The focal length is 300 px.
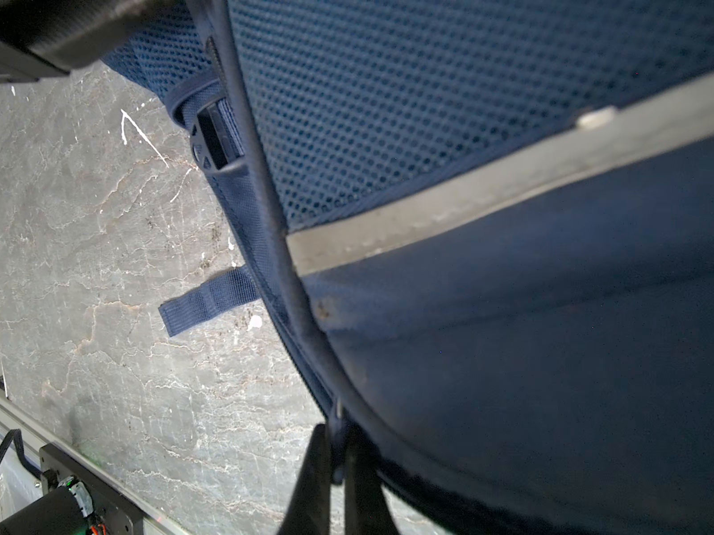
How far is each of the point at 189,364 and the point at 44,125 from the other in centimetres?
27.8

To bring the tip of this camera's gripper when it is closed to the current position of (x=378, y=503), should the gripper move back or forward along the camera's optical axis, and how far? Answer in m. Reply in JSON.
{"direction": "back", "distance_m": 0.031}

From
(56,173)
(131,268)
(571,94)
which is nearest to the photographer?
(571,94)

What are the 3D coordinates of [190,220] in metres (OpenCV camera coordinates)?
(-0.122, -0.032, 0.212)

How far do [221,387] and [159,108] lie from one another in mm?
199

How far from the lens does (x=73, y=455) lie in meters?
0.335

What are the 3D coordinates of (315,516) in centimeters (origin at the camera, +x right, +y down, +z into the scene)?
(-0.8, 4.6, 5.9)

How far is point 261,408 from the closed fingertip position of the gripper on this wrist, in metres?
0.131

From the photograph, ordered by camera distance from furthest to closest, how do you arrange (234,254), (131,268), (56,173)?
(56,173) > (131,268) > (234,254)

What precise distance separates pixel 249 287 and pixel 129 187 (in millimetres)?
144

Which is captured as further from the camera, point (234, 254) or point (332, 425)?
point (234, 254)

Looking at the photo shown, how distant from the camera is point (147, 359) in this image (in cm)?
25.2

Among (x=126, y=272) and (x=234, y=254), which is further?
(x=126, y=272)

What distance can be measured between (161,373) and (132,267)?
8.9 cm

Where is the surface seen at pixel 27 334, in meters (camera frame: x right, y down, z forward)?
(-0.419, 0.079, 0.354)

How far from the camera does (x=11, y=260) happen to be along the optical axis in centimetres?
34.8

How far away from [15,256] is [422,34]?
1.692 feet

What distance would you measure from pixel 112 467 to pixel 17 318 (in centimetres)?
23.5

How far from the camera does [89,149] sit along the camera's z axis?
0.253 metres

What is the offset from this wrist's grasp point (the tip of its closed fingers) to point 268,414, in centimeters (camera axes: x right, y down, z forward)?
(-5.4, 4.4, 10.7)

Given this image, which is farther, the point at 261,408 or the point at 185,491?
the point at 185,491

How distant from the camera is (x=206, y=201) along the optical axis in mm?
203

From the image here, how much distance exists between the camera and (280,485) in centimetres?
20.5

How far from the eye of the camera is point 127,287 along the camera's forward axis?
0.253 meters

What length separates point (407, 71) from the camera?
0.068 metres

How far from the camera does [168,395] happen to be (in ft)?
0.807

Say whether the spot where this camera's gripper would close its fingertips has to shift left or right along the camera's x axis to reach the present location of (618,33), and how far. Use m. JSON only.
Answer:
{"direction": "right", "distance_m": 0.054}
